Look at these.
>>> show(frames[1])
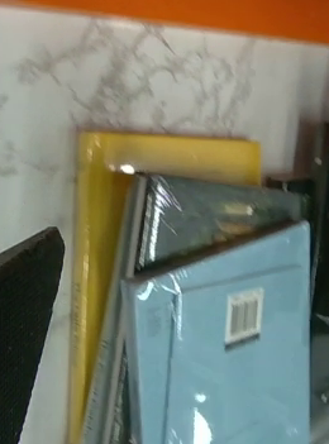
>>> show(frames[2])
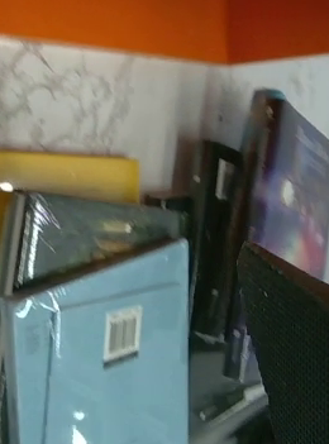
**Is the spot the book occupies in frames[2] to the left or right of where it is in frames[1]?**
left

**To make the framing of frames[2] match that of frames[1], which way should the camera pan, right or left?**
left

